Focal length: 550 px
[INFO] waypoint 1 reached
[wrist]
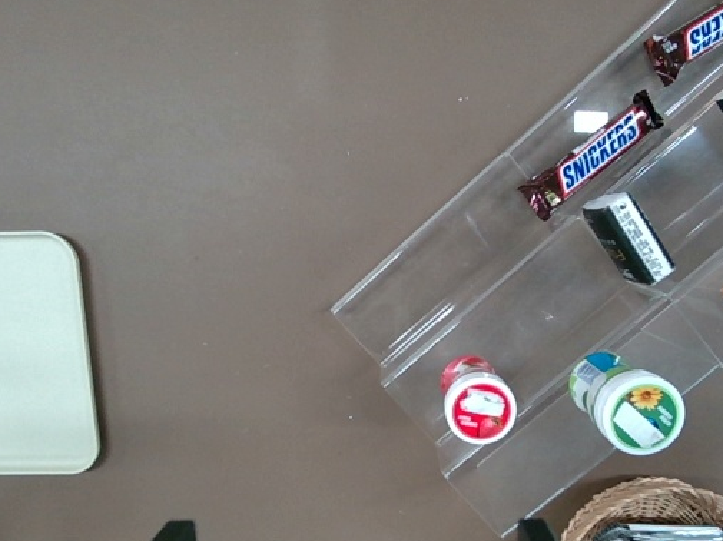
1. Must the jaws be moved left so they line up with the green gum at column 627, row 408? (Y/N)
N
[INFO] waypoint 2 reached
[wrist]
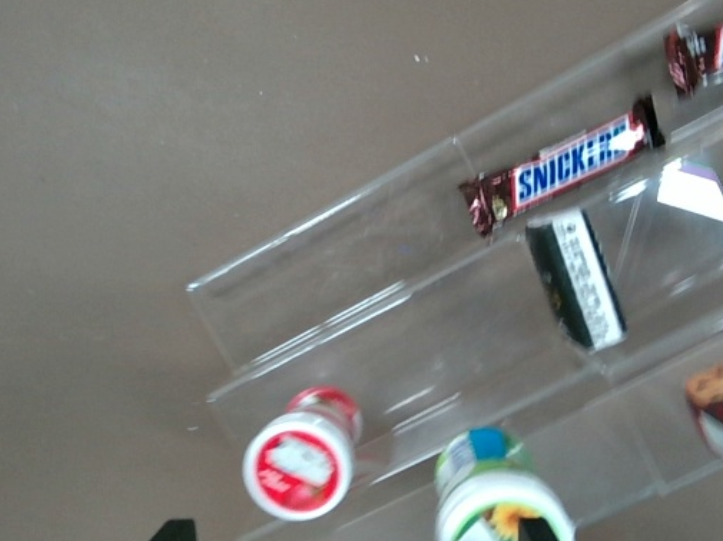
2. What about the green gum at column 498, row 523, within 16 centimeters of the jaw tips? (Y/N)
Y
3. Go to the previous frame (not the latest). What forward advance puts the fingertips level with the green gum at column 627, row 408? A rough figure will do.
20 centimeters
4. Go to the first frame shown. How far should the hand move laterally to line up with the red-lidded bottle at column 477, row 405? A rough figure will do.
7 centimeters right
